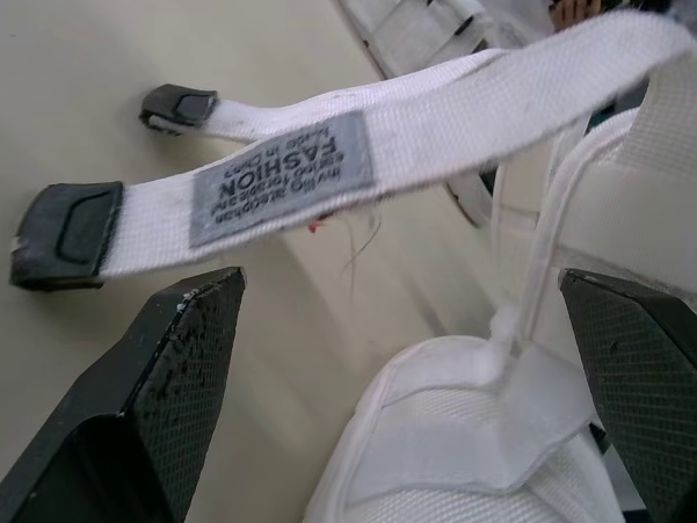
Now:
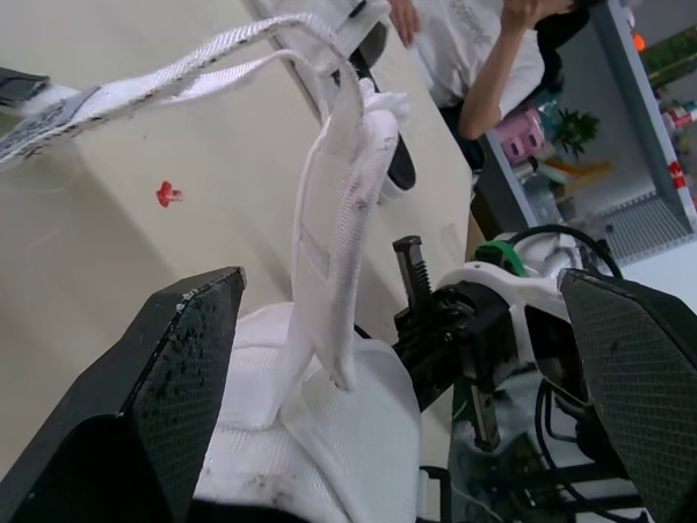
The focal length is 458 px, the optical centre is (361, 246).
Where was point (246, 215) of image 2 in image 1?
[379, 242]
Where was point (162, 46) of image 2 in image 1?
[291, 66]
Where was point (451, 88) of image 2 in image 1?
hidden
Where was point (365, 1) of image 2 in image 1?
[472, 18]
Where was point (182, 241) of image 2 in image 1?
[332, 272]
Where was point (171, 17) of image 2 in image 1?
[293, 38]
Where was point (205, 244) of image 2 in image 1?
[352, 274]
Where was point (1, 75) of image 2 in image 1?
[175, 93]
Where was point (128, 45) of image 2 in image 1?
[263, 65]
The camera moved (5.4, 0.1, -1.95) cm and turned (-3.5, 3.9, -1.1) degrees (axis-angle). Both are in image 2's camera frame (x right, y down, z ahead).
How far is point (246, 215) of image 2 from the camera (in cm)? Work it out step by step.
In image 1: (379, 242)
Lens distortion: small
With the camera's turn undone = (379, 242) rotated by (3.5, -3.9, 1.1) degrees = (348, 214)
Parallax in x = 348 - 246 = 102 px
Pixels from centre = 348 - 361 = -13 px
Depth = (focal length × move right - pixels from centre × move ahead) / parallax = (458 × 5.4 - (-13) × (-1.95)) / 102 = (2473.2 - 25.35) / 102 = 2447.85 / 102 = 24.0 cm
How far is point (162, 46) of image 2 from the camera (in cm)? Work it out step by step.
In image 1: (291, 66)
Lens distortion: small
With the camera's turn undone = (291, 66) rotated by (3.5, -3.9, 1.1) degrees = (260, 29)
Parallax in x = 260 - 162 = 98 px
Pixels from centre = 260 - 361 = -101 px
Depth = (focal length × move right - pixels from centre × move ahead) / parallax = (458 × 5.4 - (-101) × (-1.95)) / 98 = (2473.2 - 196.95) / 98 = 2276.25 / 98 = 23.2 cm
